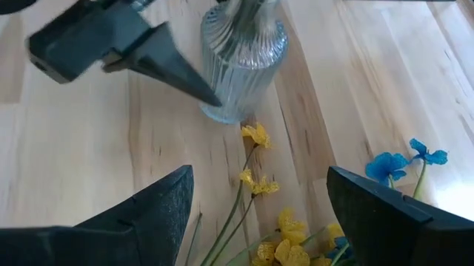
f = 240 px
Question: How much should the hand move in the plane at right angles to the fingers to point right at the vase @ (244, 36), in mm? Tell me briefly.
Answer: The offset is 8 millimetres left and 60 millimetres up.

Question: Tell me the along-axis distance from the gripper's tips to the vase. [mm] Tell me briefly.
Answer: The vase is 59 millimetres ahead.

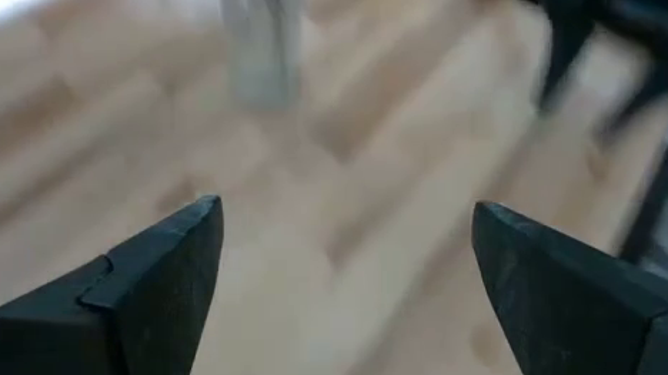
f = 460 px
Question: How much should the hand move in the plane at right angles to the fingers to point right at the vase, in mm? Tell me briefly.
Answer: The offset is 43 millimetres left and 40 millimetres up.

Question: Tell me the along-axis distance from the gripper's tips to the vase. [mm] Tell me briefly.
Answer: The vase is 197 millimetres ahead.

